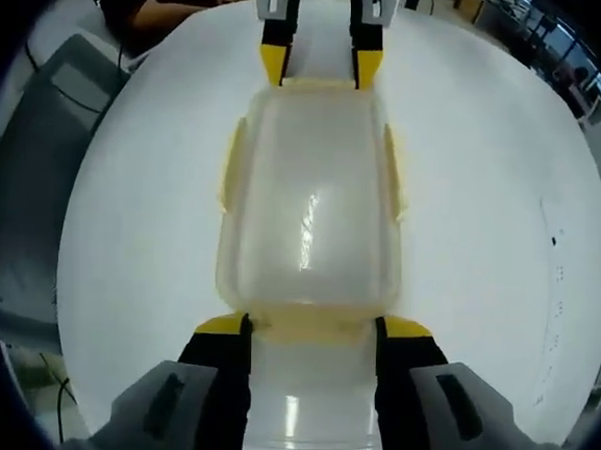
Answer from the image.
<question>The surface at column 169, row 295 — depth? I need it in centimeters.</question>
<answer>approx. 13.0 centimeters</answer>
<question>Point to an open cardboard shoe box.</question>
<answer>The camera can't see the open cardboard shoe box from here.</answer>
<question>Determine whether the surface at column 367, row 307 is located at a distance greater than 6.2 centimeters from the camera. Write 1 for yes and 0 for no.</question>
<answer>1</answer>
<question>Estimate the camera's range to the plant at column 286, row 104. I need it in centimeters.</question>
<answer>I don't see a plant.</answer>
